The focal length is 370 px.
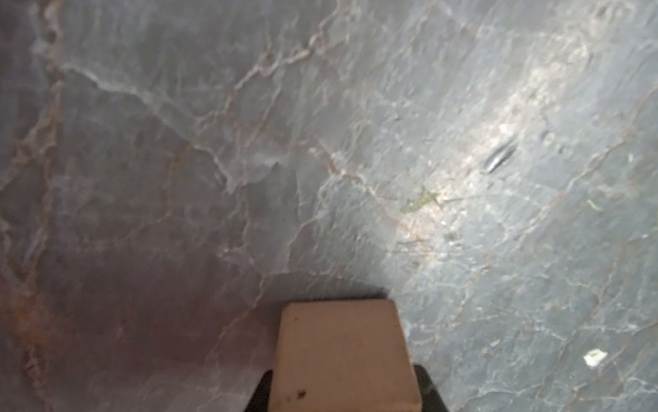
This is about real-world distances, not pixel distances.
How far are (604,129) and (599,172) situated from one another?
0.011 metres

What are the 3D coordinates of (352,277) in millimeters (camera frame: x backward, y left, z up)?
(-98, -6, -17)

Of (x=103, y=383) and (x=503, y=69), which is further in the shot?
(x=103, y=383)

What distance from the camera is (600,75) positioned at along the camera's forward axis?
7.9 centimetres

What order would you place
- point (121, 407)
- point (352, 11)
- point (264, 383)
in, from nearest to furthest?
point (352, 11) < point (264, 383) < point (121, 407)

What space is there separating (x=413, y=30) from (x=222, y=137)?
4.5 cm

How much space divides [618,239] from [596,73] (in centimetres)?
4.6

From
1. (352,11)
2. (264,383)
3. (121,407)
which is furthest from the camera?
(121,407)

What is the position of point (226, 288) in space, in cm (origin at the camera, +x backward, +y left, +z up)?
(-9.7, 2.6, -1.9)

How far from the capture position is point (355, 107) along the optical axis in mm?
79

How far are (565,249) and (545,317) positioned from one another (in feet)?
0.072

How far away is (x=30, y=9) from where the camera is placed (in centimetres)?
6.8

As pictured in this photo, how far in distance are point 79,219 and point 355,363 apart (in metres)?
0.068

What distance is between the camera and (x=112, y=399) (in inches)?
4.32

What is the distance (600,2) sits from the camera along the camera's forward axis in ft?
0.238

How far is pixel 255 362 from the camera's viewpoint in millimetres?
108

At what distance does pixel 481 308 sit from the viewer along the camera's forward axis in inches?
4.16

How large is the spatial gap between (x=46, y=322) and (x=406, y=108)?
101 mm

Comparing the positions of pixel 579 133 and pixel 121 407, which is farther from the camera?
pixel 121 407

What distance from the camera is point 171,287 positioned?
96 mm

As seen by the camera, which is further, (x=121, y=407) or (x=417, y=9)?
(x=121, y=407)

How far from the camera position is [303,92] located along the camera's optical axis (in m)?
0.077

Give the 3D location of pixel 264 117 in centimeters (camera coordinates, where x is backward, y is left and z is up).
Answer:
(-7.9, 1.4, 1.8)
